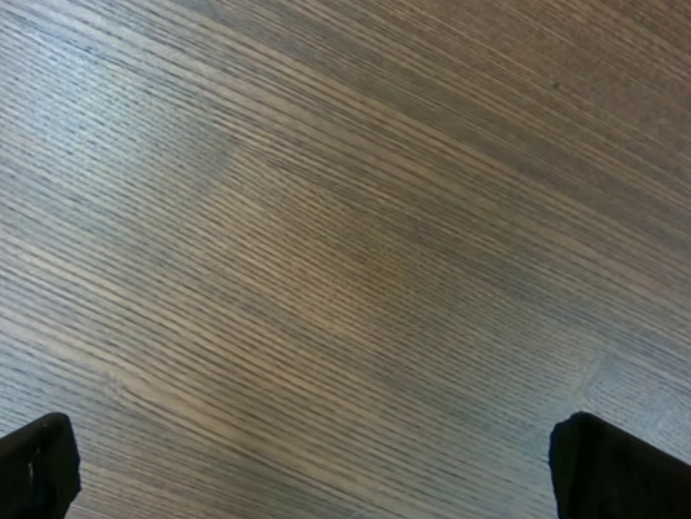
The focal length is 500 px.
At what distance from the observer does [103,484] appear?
17.5cm

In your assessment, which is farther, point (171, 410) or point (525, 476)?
point (525, 476)

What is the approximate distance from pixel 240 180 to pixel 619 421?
0.18 m

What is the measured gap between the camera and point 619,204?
7.65 inches

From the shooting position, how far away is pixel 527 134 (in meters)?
0.18

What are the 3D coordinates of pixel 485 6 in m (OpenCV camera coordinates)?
(0.049, -0.089, 0.178)

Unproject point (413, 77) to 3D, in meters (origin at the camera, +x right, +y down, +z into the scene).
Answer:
(0.023, -0.064, 0.177)

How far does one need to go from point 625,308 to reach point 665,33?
10.4 centimetres

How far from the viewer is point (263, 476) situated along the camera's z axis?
0.18 metres

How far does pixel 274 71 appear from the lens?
0.553ft

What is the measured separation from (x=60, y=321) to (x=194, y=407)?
55mm

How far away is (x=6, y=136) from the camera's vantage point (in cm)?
15.7

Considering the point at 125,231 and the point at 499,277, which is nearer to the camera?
the point at 125,231

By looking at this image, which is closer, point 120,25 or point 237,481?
point 120,25

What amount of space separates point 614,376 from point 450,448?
73mm

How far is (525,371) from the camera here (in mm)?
196

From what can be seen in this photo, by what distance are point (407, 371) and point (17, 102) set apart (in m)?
0.16

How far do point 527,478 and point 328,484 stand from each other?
0.08 meters

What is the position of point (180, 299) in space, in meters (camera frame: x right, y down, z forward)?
(-0.058, 0.014, 0.172)

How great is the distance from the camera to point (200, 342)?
0.574 feet

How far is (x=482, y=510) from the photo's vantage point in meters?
0.20
